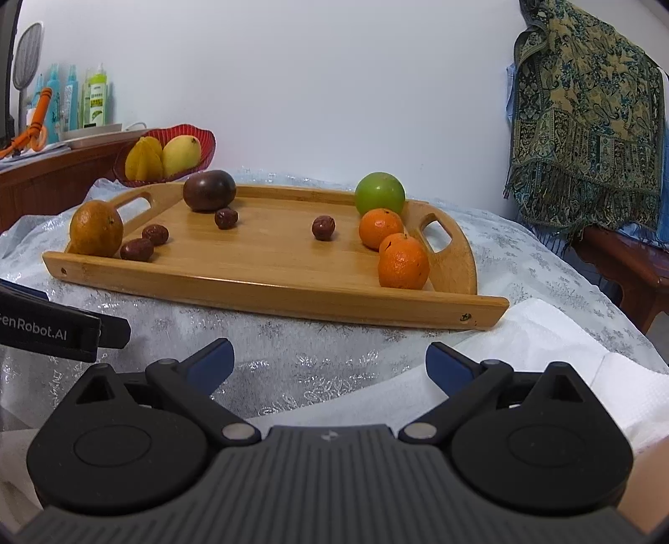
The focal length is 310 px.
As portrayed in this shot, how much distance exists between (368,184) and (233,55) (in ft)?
1.974

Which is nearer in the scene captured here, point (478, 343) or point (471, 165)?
point (478, 343)

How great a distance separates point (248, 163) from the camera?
0.746m

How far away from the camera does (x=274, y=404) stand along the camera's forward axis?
0.479 feet

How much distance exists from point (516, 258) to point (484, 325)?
0.644 feet

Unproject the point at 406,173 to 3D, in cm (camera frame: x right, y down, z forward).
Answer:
(18.3, -23.0, 72.9)

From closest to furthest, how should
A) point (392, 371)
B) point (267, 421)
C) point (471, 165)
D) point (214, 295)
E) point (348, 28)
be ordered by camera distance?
point (267, 421)
point (392, 371)
point (214, 295)
point (348, 28)
point (471, 165)

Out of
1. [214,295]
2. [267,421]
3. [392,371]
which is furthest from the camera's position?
[214,295]

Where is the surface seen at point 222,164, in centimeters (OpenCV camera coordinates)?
(-28.5, -26.9, 75.0)

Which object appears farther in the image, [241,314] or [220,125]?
[220,125]

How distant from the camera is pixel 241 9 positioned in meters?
0.565

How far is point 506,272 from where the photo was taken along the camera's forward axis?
29.0 cm

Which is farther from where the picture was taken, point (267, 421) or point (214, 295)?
point (214, 295)

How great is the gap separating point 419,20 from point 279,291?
75.3 centimetres

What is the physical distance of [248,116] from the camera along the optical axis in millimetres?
694

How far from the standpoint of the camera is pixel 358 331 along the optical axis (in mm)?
198

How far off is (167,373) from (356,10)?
81.4cm

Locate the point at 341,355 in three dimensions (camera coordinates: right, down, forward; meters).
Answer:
(0.006, 0.052, 0.179)

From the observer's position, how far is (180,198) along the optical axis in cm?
39.0

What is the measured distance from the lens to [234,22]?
0.582 meters

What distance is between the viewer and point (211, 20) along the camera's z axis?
1.892ft

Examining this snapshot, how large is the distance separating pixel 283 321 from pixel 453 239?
6.47 inches

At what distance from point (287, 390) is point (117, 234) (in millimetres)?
193
